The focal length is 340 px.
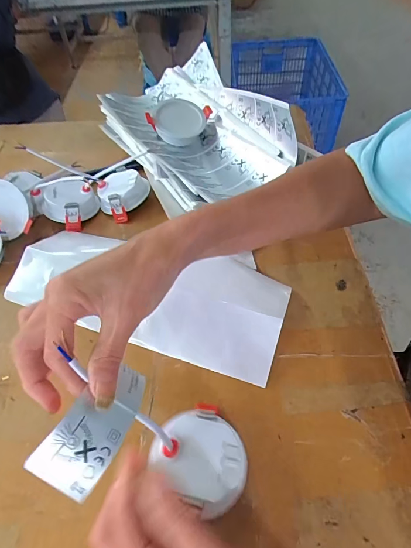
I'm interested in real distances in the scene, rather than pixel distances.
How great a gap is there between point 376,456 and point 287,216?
0.660 feet

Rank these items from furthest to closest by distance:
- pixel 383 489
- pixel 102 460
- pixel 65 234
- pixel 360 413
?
pixel 65 234 → pixel 360 413 → pixel 383 489 → pixel 102 460

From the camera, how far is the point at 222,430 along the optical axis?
0.261 meters

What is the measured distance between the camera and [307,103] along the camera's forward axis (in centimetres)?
152.2

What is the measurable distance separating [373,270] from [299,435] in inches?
51.06

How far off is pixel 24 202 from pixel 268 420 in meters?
0.371

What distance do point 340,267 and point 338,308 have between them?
5.6 centimetres

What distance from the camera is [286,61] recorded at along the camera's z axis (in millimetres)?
2042

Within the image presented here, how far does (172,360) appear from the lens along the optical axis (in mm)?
326

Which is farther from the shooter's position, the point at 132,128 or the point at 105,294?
the point at 132,128

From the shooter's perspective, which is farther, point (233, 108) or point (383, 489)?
point (233, 108)

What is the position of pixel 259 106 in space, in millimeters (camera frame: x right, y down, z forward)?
(66, -207, 425)

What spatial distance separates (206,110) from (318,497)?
1.506 feet

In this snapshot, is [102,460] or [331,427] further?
[331,427]

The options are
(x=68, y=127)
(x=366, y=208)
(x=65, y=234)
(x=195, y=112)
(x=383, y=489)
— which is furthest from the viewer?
(x=68, y=127)

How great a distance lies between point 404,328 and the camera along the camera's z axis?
4.037 feet

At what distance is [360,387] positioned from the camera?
300 millimetres

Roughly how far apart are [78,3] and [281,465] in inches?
60.64

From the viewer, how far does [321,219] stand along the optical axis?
309mm

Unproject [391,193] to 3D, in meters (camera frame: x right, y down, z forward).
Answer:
(0.158, -0.068, 0.292)

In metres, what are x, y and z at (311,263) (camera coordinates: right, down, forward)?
(0.121, -0.012, 0.391)

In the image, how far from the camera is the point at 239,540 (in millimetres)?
237

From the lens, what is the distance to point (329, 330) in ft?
1.100
